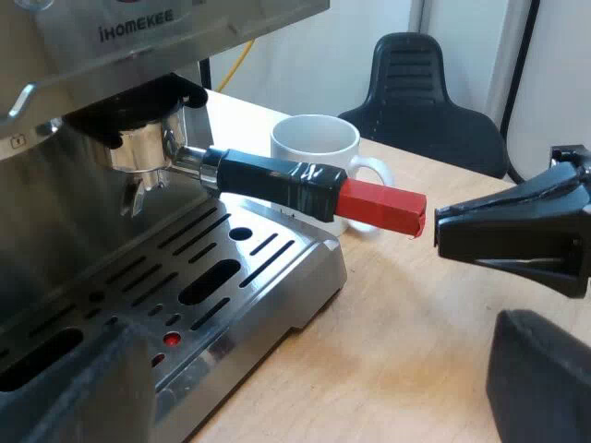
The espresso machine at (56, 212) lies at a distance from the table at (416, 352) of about 27cm.
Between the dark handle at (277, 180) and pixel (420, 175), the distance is 37cm.
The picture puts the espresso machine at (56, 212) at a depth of 36cm.
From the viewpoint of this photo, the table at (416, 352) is 42cm away.
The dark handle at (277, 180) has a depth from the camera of 30cm.
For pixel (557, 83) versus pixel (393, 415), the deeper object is pixel (557, 83).
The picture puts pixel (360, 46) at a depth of 137cm.
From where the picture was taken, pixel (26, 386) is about 32cm away.
